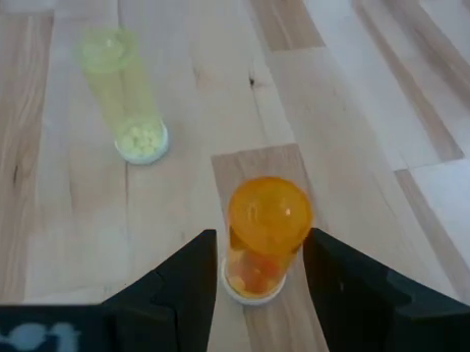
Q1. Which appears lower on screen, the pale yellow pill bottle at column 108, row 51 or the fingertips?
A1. The fingertips are lower in the image.

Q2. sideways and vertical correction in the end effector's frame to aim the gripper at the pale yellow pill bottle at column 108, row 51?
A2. Move the gripper 0.057 m left and 0.061 m up.

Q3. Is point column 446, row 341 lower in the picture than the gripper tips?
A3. Yes.

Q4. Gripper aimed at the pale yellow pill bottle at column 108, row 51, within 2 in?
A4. no

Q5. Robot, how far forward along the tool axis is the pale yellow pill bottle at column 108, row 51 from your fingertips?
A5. Estimated 0.033 m.

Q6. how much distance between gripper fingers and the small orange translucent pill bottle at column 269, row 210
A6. Roughly 0.026 m.

